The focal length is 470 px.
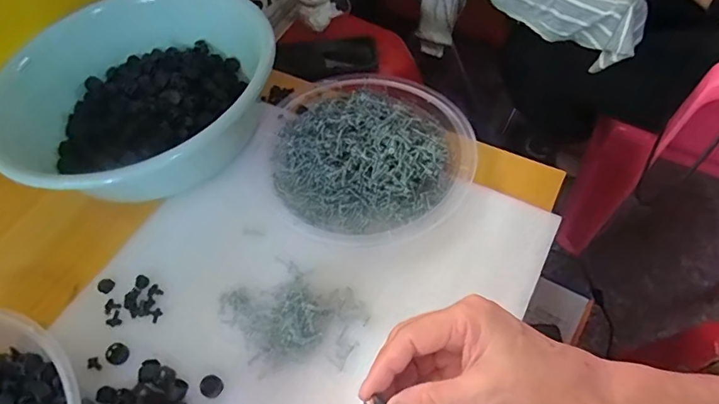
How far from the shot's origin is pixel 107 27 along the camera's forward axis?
592 millimetres

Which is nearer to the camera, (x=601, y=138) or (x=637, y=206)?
(x=601, y=138)

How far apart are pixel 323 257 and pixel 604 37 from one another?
0.455m

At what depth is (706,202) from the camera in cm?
95.4

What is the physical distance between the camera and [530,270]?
0.447 m

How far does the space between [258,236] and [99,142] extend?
0.738ft

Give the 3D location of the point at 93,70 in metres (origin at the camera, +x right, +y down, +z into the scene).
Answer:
(-0.343, -0.169, 0.609)

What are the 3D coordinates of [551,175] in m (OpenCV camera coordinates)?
(0.214, -0.029, 0.526)

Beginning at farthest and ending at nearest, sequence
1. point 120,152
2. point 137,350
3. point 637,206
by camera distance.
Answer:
point 637,206 → point 120,152 → point 137,350

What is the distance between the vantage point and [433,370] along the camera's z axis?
0.313m

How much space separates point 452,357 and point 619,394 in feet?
0.312

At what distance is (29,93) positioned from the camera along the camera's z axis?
0.531 metres

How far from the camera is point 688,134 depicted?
662mm

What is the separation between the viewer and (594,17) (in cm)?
59.6

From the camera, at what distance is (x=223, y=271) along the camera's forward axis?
1.547 feet

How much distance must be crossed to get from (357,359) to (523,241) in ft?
0.641

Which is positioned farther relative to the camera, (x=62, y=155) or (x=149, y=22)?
(x=149, y=22)

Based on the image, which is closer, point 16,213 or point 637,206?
point 16,213

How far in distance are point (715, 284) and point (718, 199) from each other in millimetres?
168

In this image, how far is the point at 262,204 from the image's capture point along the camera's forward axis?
19.91 inches

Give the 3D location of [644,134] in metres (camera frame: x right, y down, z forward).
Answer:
(0.455, -0.108, 0.753)

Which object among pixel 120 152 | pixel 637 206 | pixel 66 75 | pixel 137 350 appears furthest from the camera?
pixel 637 206

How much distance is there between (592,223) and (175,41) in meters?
0.805
